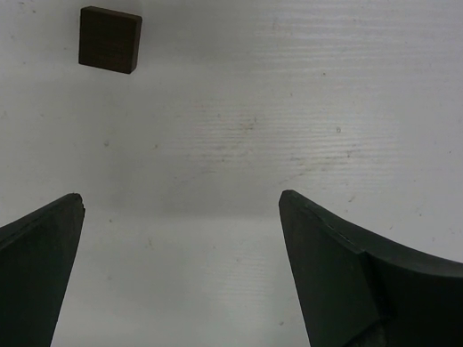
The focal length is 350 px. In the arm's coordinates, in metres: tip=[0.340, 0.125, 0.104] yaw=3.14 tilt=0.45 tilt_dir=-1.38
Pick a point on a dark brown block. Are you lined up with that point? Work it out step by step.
Dark brown block: pixel (109, 42)
Spot straight below the gripper: (196, 131)
Error right in the picture ≈ -0.044 m
Error up in the picture ≈ 0.057 m
Picture right, in the arm's axes = (cos(yaw), sin(yaw)) = (cos(3.14), sin(3.14)) = (-1.000, 0.002)
Picture up, in the arm's axes = (-sin(yaw), cos(yaw)) = (-0.002, -1.000)
Move = error right × picture right + error up × picture up = -0.044 × (-1.000, 0.002) + 0.057 × (-0.002, -1.000) = (0.044, -0.057) m
Target = tip + move = (0.340, 0.125) + (0.044, -0.057) = (0.384, 0.068) m
Length of the move = √(0.044² + (-0.057)²) = 0.072 m
Lined up (within 0.02 m)? 0.072 ≥ 0.02, so no
